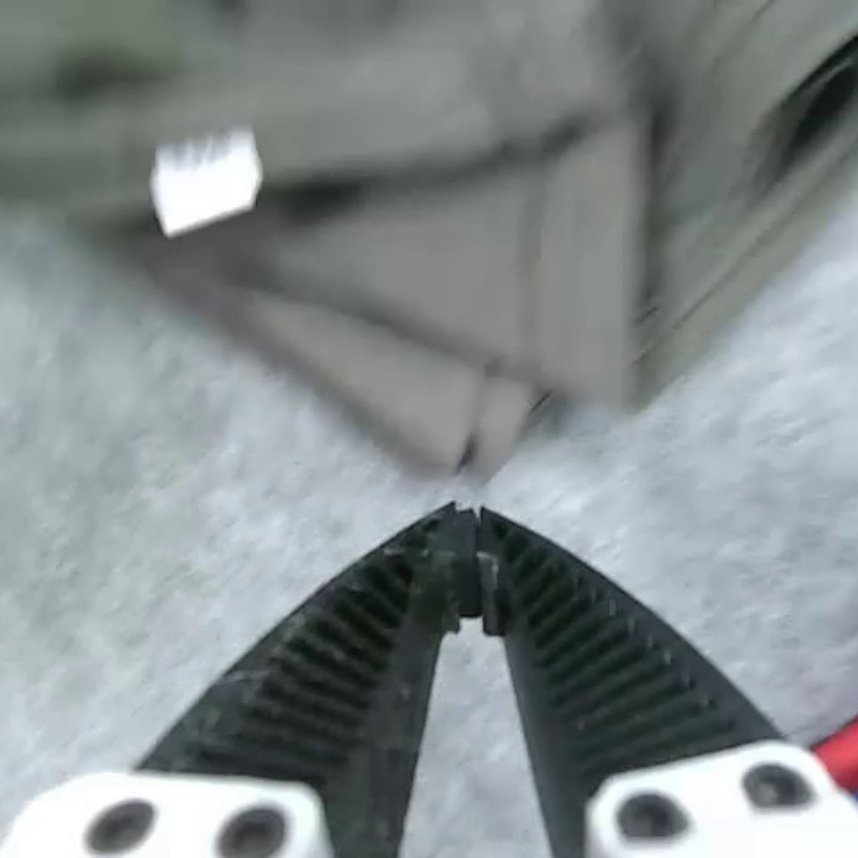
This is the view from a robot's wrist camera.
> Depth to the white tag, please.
The z-distance from the camera to the white tag is 0.169 meters.
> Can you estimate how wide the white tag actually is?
The white tag is roughly 0.022 meters across.
